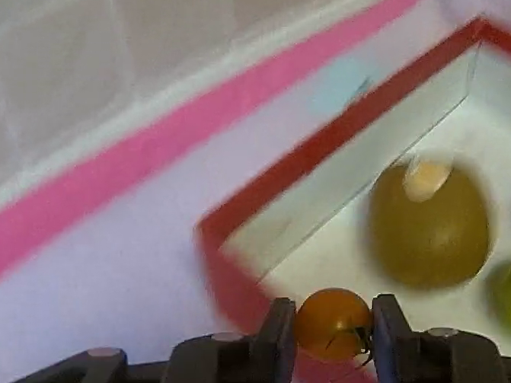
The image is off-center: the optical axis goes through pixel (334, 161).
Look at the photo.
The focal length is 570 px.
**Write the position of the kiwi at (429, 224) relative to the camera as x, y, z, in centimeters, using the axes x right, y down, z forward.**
(4.1, 2.3, 24.8)

